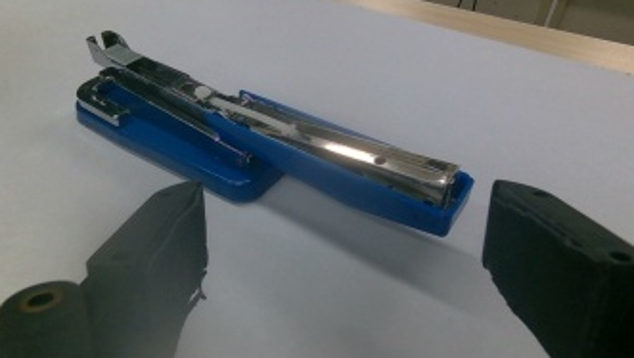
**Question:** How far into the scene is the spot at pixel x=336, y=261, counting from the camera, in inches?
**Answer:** 6.5

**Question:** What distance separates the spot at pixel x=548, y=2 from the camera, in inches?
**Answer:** 48.1

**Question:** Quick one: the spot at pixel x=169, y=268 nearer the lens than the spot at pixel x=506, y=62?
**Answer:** yep

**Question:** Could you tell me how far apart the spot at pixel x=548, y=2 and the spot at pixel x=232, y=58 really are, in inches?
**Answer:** 49.7

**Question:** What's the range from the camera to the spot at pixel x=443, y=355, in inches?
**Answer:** 5.4

